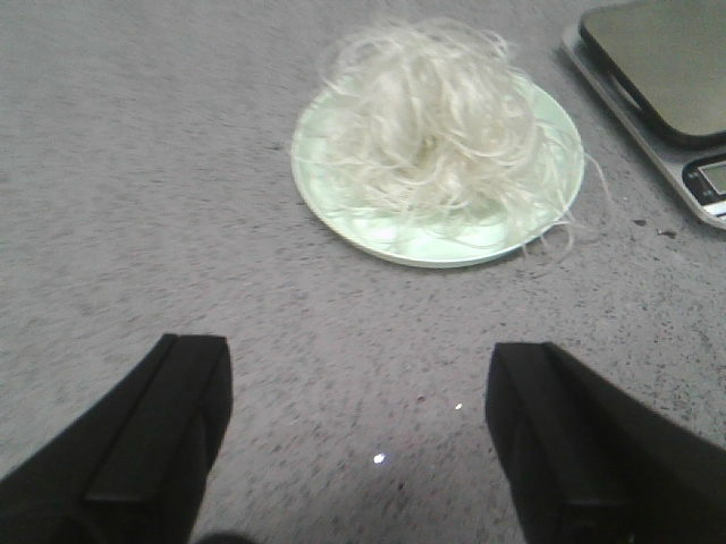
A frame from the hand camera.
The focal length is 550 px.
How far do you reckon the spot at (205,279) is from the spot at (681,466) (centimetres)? Best guess: 28.9 cm.
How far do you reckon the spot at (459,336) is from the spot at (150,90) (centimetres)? Best guess: 30.6 cm.
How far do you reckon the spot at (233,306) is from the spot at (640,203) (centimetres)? Best guess: 25.5 cm.
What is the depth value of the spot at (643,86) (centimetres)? About 35.7 cm.
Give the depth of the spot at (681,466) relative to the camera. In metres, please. Its depth is about 0.069 m.
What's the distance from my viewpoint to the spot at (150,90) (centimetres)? Looks like 43.3 cm.
